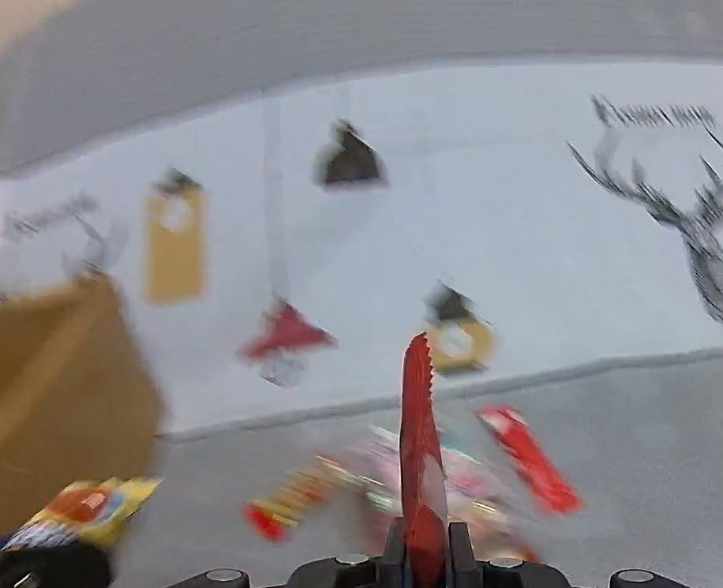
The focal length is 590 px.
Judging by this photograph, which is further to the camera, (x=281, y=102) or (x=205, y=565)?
(x=281, y=102)

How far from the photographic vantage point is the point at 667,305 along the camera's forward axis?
0.427 metres

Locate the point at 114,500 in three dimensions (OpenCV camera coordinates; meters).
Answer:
(-0.089, 0.068, 0.185)

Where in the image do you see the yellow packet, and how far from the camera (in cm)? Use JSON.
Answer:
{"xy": [80, 513], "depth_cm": 17.6}

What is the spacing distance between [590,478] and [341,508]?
6.02 inches

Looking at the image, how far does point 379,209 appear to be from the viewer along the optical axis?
0.505 m

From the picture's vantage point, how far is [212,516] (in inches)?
14.20

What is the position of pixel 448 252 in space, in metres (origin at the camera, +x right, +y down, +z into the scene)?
(0.071, -0.035, 0.483)

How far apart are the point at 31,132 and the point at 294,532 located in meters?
0.563

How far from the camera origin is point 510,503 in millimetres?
316

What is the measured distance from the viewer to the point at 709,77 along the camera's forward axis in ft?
1.656

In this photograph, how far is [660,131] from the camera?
1.627 feet

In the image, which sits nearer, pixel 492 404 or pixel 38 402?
pixel 38 402

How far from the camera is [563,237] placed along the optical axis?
0.472 meters

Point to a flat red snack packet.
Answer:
(418, 436)

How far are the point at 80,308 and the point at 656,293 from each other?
1.480 feet

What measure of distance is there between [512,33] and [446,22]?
66 millimetres

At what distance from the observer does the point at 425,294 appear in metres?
0.471
